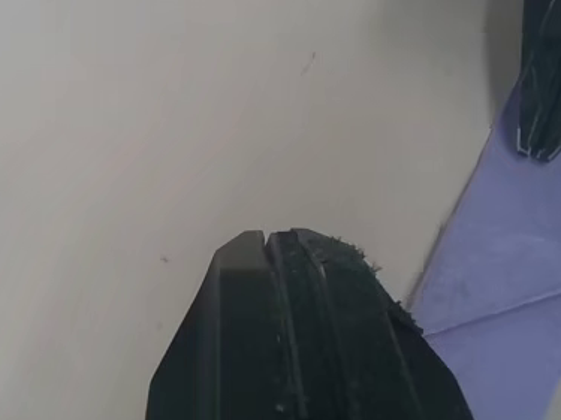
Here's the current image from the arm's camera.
Q1. Compare the depth of point x=356, y=159 and point x=377, y=9. Which is farther?
1: point x=377, y=9
2: point x=356, y=159
A1. 1

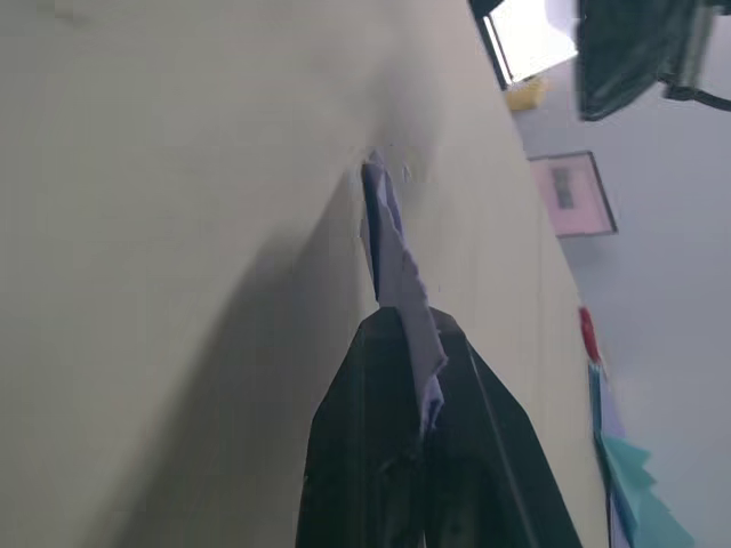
Q2. Compare the depth of point x=151, y=250 and point x=406, y=146. Which is farther?
1: point x=151, y=250
2: point x=406, y=146
A2. 2

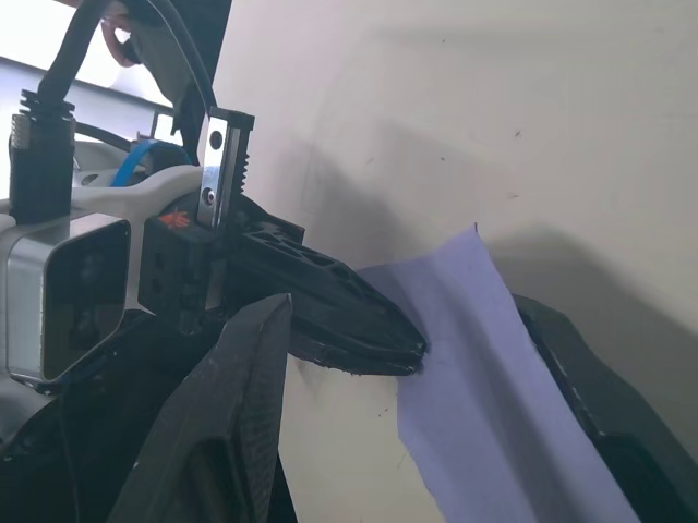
Q3. Compare the depth of point x=551, y=369 and point x=435, y=316. Which is farther?
1: point x=435, y=316
2: point x=551, y=369
A3. 1

